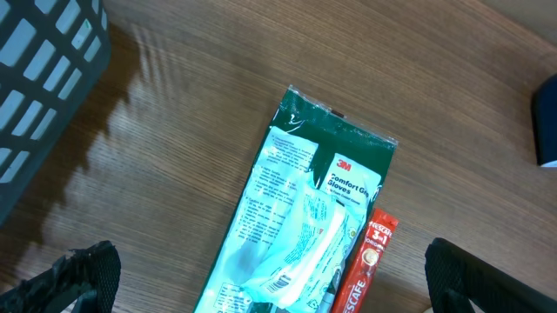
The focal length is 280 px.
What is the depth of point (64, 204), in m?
0.26
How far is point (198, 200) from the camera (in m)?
0.28
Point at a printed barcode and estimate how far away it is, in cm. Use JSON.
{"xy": [283, 282], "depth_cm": 24.0}
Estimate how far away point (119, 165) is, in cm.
26.9
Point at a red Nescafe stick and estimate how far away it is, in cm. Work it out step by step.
Position in the image: (381, 226)
Opposite edges: (354, 260), (376, 270)
Size in the image = √((376 - 354)² + (270 - 260)²) = 24 px
Actual size ≈ 2.6 cm
Distance = focal length · actual size / size in the image = 280 · 2.6 / 24 = 30.3 cm
